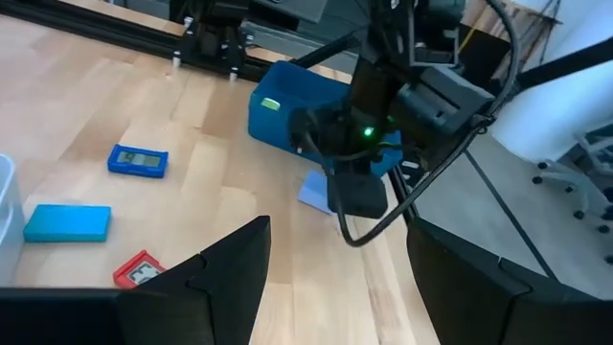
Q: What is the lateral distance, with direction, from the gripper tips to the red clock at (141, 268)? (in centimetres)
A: Maybe 17.0 cm to the left.
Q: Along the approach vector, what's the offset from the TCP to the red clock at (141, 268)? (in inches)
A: About 5.8 in, forward only.
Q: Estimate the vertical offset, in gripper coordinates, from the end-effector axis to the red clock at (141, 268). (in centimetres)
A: It's 12.7 cm down.
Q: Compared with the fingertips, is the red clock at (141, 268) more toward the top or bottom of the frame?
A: The red clock at (141, 268) is closer to the bottom edge than the fingertips.
